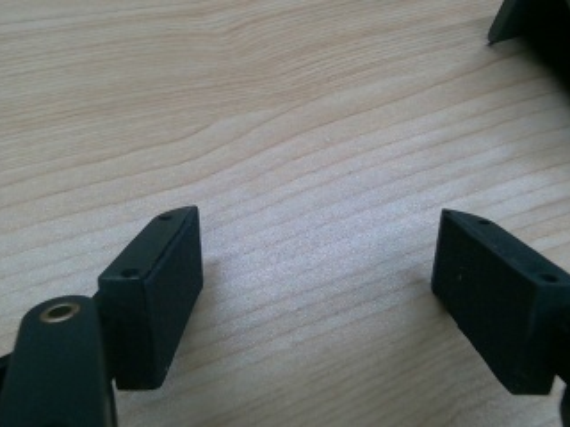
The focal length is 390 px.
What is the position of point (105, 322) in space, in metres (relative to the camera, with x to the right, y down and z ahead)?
(-0.030, 0.018, 0.064)

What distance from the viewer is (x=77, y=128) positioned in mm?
134

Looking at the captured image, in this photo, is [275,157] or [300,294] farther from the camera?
[275,157]

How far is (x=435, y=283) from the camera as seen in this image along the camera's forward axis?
10.6 cm

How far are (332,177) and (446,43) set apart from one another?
0.09m

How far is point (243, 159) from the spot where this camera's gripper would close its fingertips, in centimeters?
3.7

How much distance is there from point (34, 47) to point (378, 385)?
176 mm

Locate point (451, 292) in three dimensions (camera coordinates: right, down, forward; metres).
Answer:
(0.038, 0.018, 0.087)

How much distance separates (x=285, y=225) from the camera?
0.384ft

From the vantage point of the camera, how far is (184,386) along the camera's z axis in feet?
0.31

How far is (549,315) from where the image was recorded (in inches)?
2.48

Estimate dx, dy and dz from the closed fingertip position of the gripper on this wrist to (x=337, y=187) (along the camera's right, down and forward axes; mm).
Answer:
(8, -16, 10)

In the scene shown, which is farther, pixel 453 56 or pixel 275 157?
pixel 453 56

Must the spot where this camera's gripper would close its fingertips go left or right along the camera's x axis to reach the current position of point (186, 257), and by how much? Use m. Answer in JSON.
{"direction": "left", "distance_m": 0.029}

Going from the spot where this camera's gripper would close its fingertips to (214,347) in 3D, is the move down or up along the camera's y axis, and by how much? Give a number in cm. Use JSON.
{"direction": "down", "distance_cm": 2.7}

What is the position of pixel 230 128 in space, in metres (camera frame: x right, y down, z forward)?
(-0.019, -0.030, 0.135)

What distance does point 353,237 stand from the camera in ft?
0.38

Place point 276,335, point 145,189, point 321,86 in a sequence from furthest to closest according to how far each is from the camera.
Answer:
point 321,86 → point 145,189 → point 276,335

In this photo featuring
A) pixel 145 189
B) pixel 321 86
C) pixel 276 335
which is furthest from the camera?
pixel 321 86

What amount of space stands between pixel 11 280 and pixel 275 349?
76 mm

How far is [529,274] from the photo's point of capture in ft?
0.21

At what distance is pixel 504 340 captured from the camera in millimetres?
70

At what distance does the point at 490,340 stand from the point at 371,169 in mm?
67

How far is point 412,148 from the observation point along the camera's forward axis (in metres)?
0.13

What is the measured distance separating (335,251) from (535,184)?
71 millimetres

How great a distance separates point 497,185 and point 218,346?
0.327ft

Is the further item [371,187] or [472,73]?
[472,73]
